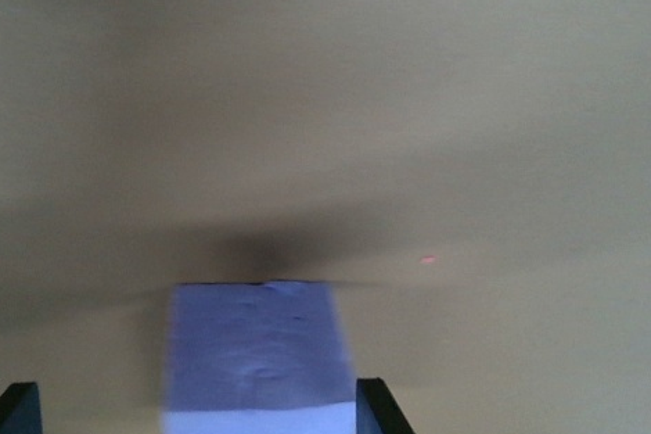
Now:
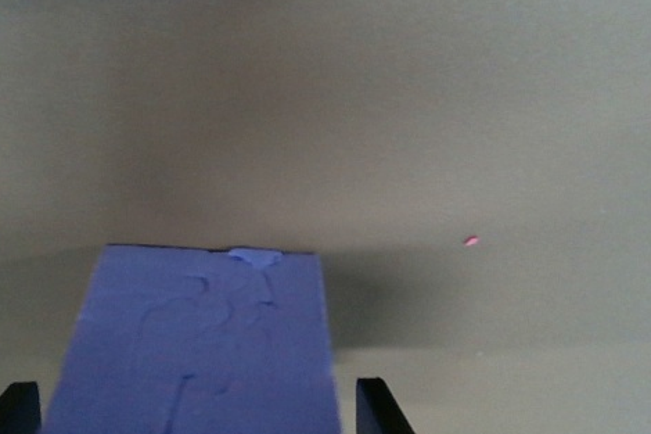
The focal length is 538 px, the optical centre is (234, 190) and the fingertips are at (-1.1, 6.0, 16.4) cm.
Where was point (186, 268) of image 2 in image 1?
[236, 297]
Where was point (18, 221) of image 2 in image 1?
[101, 273]
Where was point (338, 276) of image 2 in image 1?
[341, 298]
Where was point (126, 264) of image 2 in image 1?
[194, 297]
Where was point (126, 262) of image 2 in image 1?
[194, 296]
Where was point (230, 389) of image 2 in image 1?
[280, 374]
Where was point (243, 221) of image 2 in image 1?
[269, 262]
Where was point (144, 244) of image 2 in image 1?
[204, 283]
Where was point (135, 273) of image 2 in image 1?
[198, 305]
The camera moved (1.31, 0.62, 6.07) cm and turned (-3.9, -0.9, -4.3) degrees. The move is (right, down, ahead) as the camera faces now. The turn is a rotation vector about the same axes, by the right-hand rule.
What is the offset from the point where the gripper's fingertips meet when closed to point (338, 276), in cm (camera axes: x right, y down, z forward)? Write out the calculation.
In image 1: (341, 298)
Lens distortion: small
Without the rotation = (341, 298) rotated by (3.9, 0.9, 4.3) degrees = (342, 269)
Shift in y = 269 - 276 = -7 px, too small to triangulate
Depth by eye ≈ 15.8 cm
Right of the camera = (x - centre x) × depth / focal length = (338 - 234) × 15.8 / 538 = 3.1 cm
Down from the camera = (y - centre y) × depth / focal length = (276 - 190) × 15.8 / 538 = 2.5 cm
From the fingertips = (right, down, depth) - fingertips = (3.1, 2.5, 15.8) - (-1.1, 6.0, 16.4) = (4.2, -3.5, -0.6) cm
Between the fingers? no
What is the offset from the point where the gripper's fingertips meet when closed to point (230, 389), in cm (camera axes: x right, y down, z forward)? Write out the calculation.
In image 1: (280, 374)
Lens distortion: small
Without the rotation = (280, 374) rotated by (3.9, 0.9, 4.3) degrees = (275, 337)
Shift in y = 337 - 389 = -52 px
Pixels from centre = 337 - 190 = 147 px
Depth = (focal length × move down - pixels from centre × move ahead) / shift = (538 × 0.62 - 147 × 6.07) / (-52) = (333.56 - 892.29) / (-52) = -558.73 / (-52) = 10.7 cm
Right of the camera = (x - centre x) × depth / focal length = (230 - 234) × 10.7 / 538 = -0.1 cm
Down from the camera = (y - centre y) × depth / focal length = (389 - 190) × 10.7 / 538 = 4.0 cm
From the fingertips = (right, down, depth) - fingertips = (-0.1, 4.0, 10.7) - (-1.1, 6.0, 16.4) = (1.0, -2.0, -5.7) cm
Between the fingers? no
